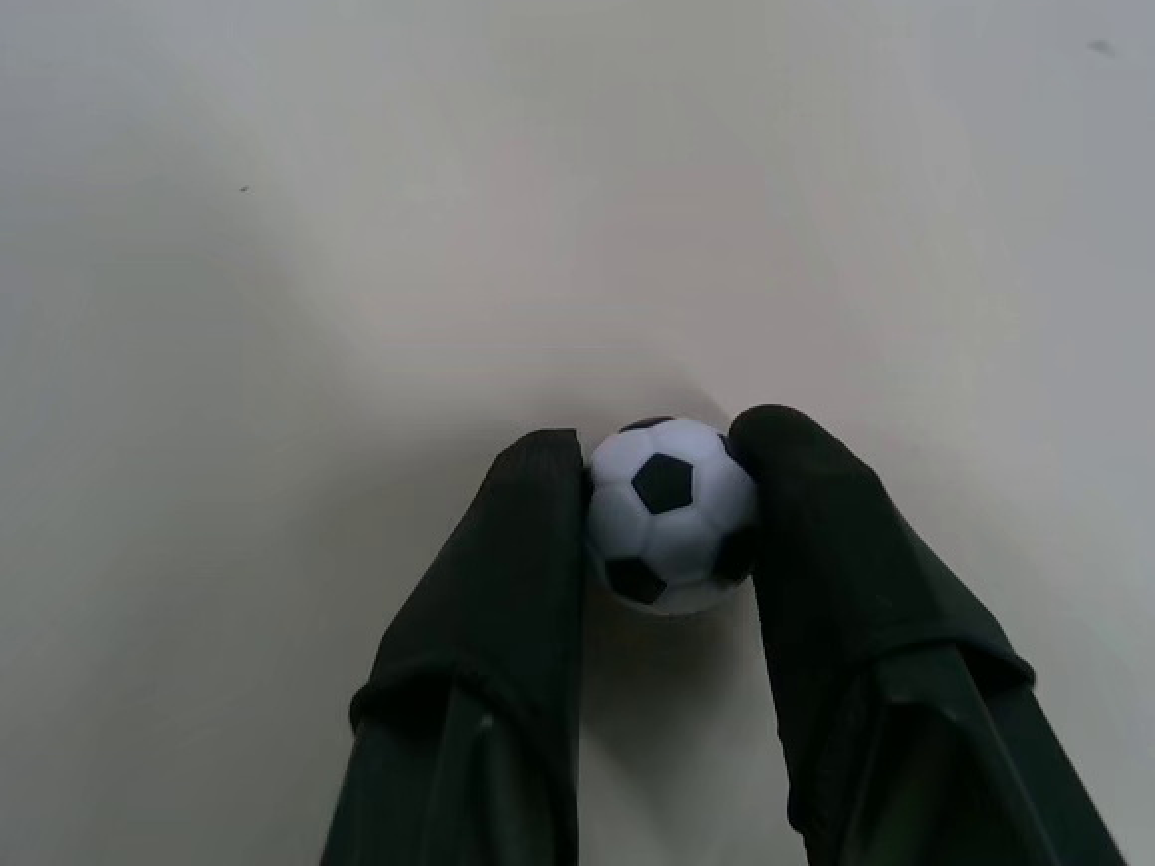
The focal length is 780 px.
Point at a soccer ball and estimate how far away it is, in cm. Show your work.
Position in the image: (674, 502)
Edges: (672, 419), (672, 614)
Size in the image = 614 - 419 = 195 px
Physical size ~ 2.2 cm
Depth = focal length * physical size / size in the image = 780 * 2.2 / 195 = 8.8 cm
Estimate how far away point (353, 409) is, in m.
0.106
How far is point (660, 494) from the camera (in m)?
0.083
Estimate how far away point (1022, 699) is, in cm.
6.1
